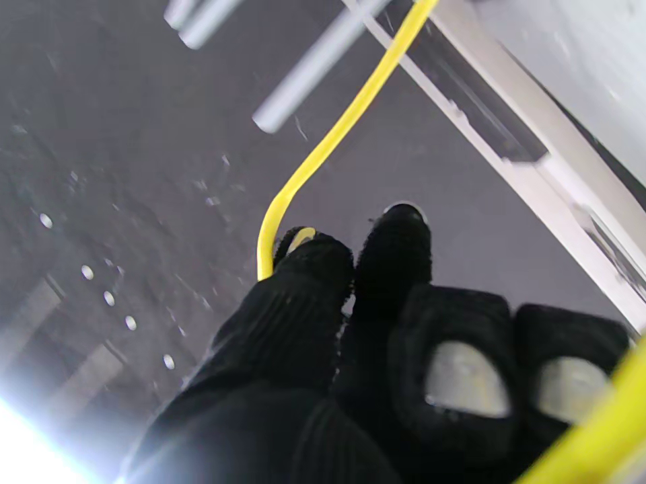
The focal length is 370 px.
I want to know how far the spot at <455, 25> is from the camera. (Unit: inches)
=> 17.3 in
How far does the camera sit from the spot at <549, 44> (inches)?
=> 12.7 in
How far from the camera would you say the spot at <186, 33> is (inches)?
=> 10.9 in
From the camera, how far is the spot at <1, 89> (inches)?
=> 23.4 in
Which is more close to camera, the spot at <600, 135> or the spot at <21, 458>?
=> The spot at <600, 135>
At what distance from the camera does the spot at <25, 38> appear (inches)?
=> 22.4 in
How far is the spot at <549, 44> away from the spot at <455, 25> (inches)?
=> 6.0 in
How long would a straight line from the spot at <600, 135> to the spot at <25, 38> be (inches)?
=> 31.5 in
